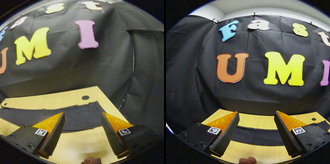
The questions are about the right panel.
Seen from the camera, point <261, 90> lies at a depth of 581 mm.
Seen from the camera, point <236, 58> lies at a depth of 633 mm.
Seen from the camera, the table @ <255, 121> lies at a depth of 527 mm.
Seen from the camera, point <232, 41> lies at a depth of 634 mm.
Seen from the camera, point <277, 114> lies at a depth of 118 mm.
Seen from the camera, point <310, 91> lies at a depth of 464 mm.
